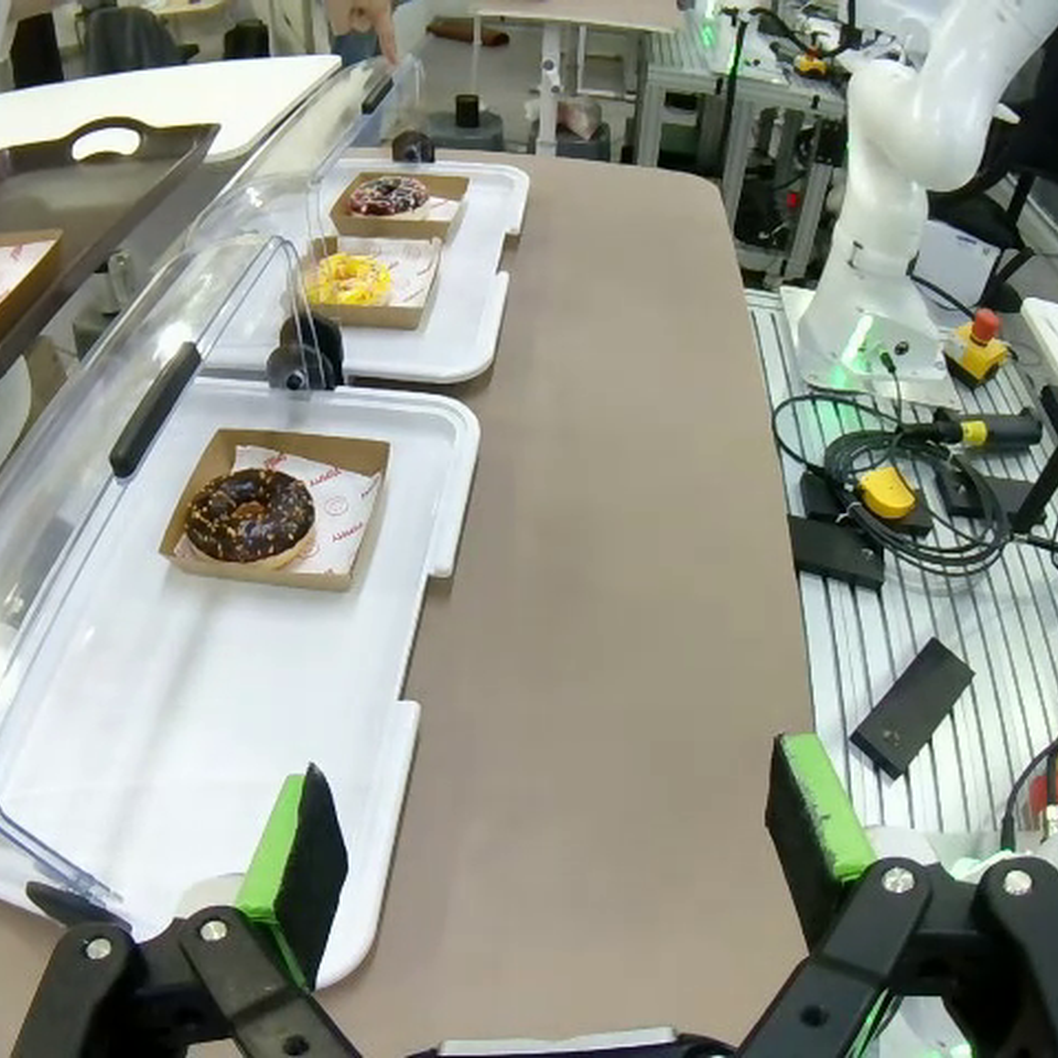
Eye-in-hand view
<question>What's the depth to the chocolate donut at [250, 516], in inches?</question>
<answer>~21.6 in</answer>
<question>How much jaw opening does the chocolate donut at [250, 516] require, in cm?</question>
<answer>~9.1 cm</answer>
